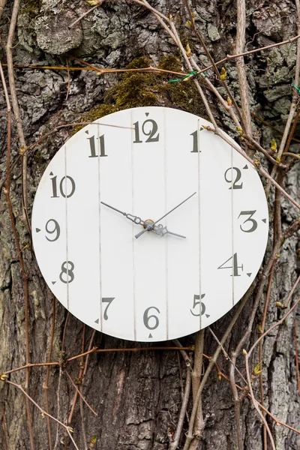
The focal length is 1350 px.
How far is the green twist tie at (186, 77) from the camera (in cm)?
175.7
